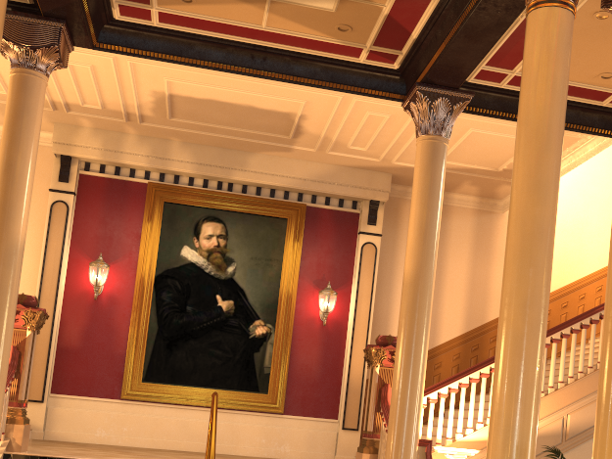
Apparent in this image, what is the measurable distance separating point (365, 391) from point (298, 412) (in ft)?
4.05

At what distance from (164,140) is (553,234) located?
344 inches

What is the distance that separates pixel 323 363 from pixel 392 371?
3.66m

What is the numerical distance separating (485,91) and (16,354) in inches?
238

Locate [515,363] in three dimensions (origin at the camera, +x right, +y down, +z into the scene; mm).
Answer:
(1492, 936, 5858)

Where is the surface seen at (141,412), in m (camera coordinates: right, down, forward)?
(-2.53, 2.86, 13.25)

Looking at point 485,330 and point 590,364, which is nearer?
point 590,364

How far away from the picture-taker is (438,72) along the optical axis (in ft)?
30.1

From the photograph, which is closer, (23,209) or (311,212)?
(23,209)

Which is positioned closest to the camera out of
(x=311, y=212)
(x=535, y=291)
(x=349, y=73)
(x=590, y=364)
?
(x=535, y=291)

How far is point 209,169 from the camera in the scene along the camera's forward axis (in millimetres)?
13810

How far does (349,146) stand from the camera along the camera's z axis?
13022 millimetres

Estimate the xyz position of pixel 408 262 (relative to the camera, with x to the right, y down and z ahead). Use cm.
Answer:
(113, 36, 929)

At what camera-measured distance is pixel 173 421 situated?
43.5 ft

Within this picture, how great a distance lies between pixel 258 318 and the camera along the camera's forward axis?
13.8m

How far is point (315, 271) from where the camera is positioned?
14.1 m

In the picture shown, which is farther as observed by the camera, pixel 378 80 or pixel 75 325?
pixel 75 325

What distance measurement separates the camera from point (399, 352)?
9.08 m

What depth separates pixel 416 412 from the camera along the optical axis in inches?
350

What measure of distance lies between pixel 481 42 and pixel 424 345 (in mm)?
3104

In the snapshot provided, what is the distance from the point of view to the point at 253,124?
41.6 ft

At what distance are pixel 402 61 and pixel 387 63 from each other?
20cm

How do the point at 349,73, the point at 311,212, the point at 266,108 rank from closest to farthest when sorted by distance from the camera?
the point at 349,73, the point at 266,108, the point at 311,212
